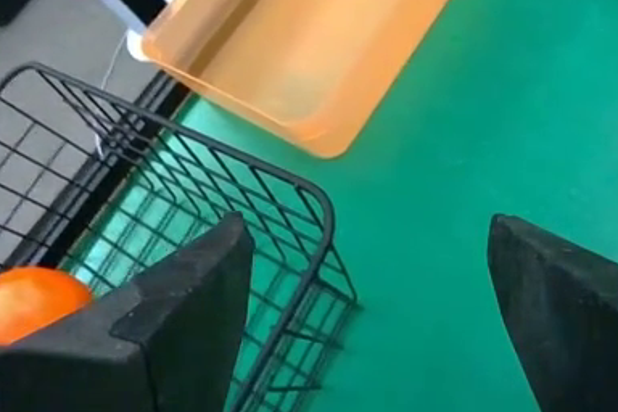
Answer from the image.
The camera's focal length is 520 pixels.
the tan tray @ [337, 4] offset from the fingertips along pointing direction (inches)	14.3
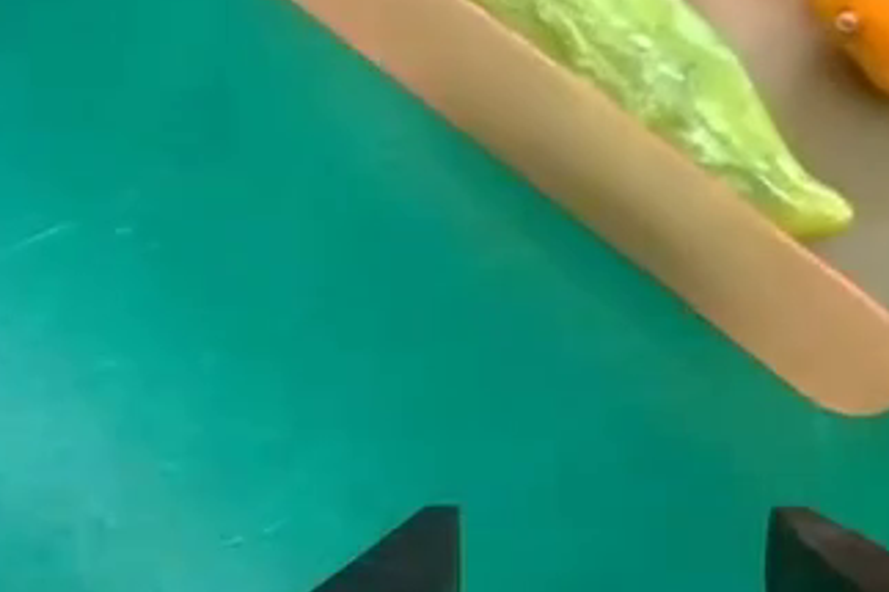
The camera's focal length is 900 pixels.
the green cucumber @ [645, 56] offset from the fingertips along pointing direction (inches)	5.1
